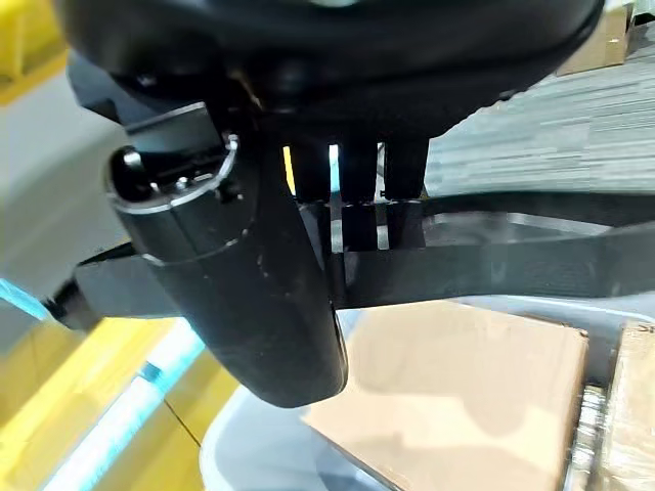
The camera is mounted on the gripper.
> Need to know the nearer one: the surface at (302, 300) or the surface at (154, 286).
The closer one is the surface at (302, 300).
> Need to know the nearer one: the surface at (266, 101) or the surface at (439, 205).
The closer one is the surface at (266, 101).
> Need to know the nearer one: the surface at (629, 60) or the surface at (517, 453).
The closer one is the surface at (517, 453).
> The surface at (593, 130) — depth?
Depth: 40.0 inches.
